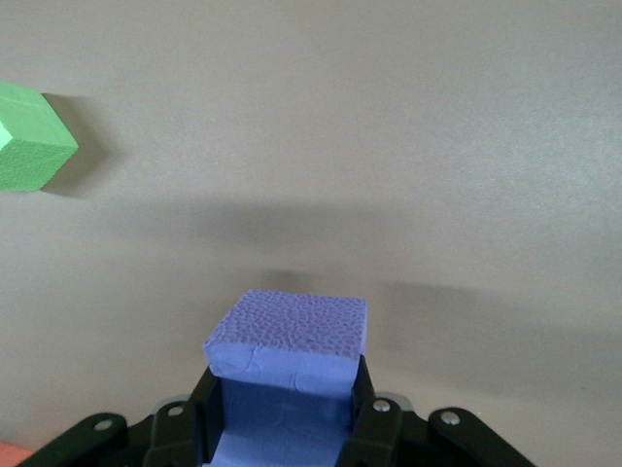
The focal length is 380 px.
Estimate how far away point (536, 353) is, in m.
0.26
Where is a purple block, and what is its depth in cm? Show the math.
Pixel: (288, 341)
Endpoints: (211, 336), (364, 349)
Apparent size = √((364 - 211)² + (349 - 336)²) = 154 px
Actual size ≈ 5.5 cm
Distance = focal length · actual size / apparent size = 380 · 5.5 / 154 = 13.6 cm
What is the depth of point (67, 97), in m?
0.32
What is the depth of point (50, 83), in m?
0.32
